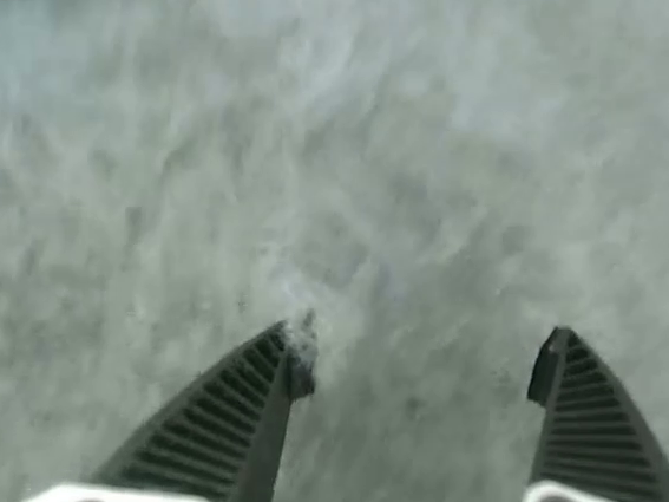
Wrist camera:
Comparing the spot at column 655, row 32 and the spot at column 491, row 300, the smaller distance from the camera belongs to the spot at column 491, row 300.
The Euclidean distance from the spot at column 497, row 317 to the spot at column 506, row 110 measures 7.4 cm.
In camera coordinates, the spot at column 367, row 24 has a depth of 17.9 cm.
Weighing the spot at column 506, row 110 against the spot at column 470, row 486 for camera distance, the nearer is the spot at column 470, row 486.
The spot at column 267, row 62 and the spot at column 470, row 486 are 14.6 cm apart.
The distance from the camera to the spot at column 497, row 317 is 17.5 cm.
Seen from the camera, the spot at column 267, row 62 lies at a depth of 16.7 cm.
